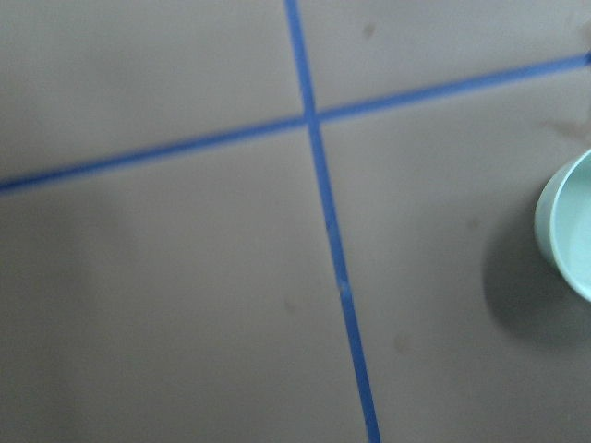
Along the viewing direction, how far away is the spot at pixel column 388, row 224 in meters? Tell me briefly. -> 0.336 m, roughly.
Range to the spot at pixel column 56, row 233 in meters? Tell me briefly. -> Looks like 0.346 m.
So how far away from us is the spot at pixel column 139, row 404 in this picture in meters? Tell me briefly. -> Depth: 0.352 m.
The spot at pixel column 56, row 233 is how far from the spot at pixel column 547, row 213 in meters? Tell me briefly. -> Somewhere around 0.377 m.
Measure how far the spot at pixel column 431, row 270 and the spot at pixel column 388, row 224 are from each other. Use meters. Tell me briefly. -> About 0.050 m, straight-line.
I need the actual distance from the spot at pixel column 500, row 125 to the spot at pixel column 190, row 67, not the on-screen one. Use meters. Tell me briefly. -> 0.242 m or so.
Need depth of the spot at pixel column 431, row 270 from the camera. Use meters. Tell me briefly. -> About 0.337 m from the camera.
